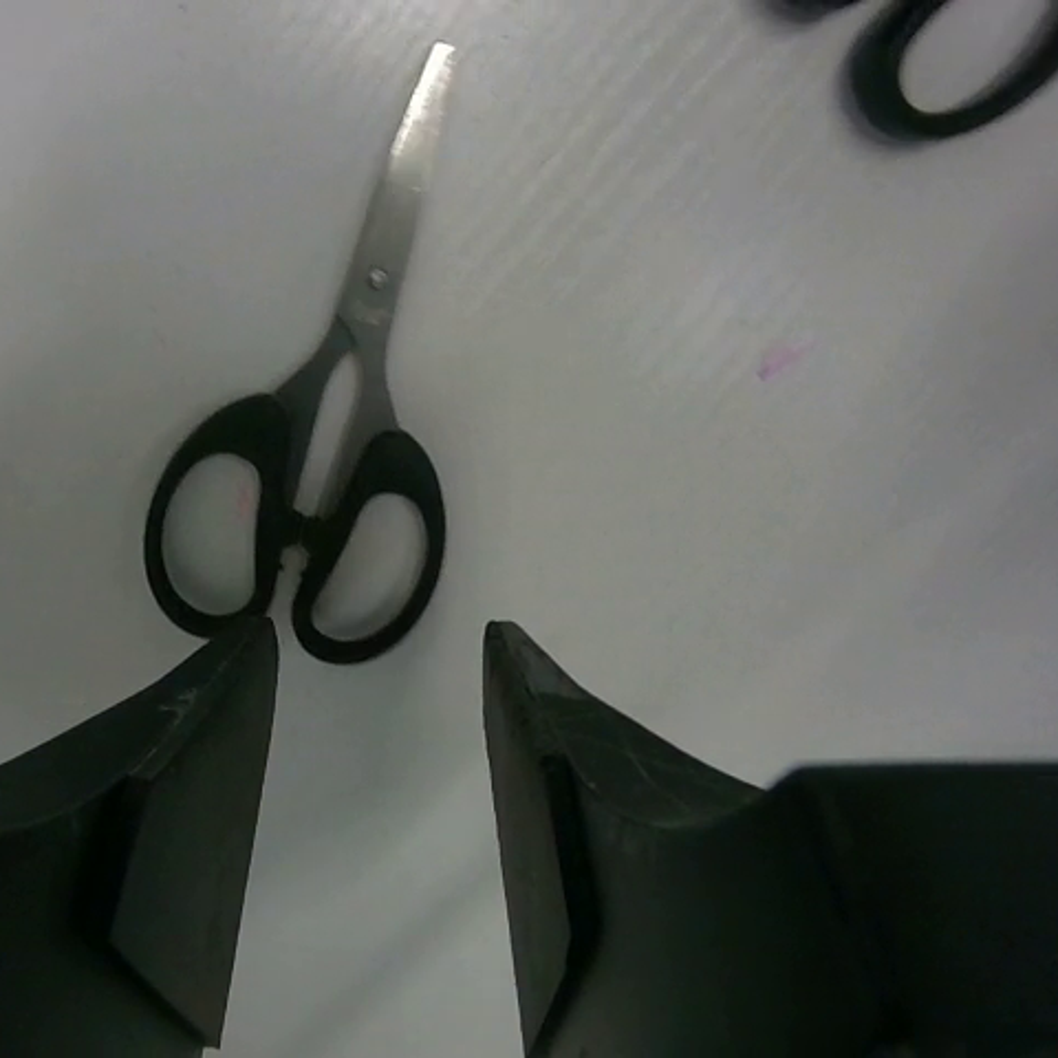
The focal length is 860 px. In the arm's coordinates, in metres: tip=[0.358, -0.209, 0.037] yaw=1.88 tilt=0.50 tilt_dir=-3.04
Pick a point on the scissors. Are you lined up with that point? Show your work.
Scissors: at (263, 428)
Where the gripper would land: (364, 560)
Error right in the picture: about -0.019 m
Error up in the picture: about 0.030 m
Picture right, in the arm's axes = (cos(yaw), sin(yaw)) = (cos(1.88), sin(1.88)) = (-0.304, 0.953)
Picture up, in the arm's axes = (-sin(yaw), cos(yaw)) = (-0.953, -0.304)
Move = error right * picture right + error up * picture up = -0.019 * (-0.304, 0.953) + 0.030 * (-0.953, -0.304) = (-0.023, -0.027) m
Target = tip + move = (0.358, -0.209) + (-0.023, -0.027) = (0.335, -0.236) m
Distance to move = sqrt((-0.023)^2 + (-0.027)^2) = 0.035 m
Lined up (within 0.02 m)? 0.035 >= 0.02, so no
